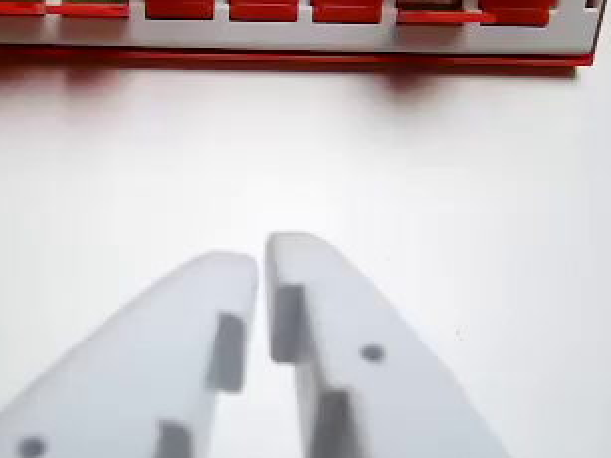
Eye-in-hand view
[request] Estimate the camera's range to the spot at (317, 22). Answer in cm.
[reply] I'd say 26.0 centimeters.
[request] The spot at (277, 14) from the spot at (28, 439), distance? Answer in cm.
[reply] About 21.8 centimeters.
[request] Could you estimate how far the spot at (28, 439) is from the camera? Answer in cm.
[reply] 6.4 centimeters or so.
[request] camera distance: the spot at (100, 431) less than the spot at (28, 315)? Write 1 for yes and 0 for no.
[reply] 1
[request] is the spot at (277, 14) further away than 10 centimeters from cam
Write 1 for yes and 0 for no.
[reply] 1
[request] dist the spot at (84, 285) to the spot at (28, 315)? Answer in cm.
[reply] Roughly 2.0 centimeters in a straight line.
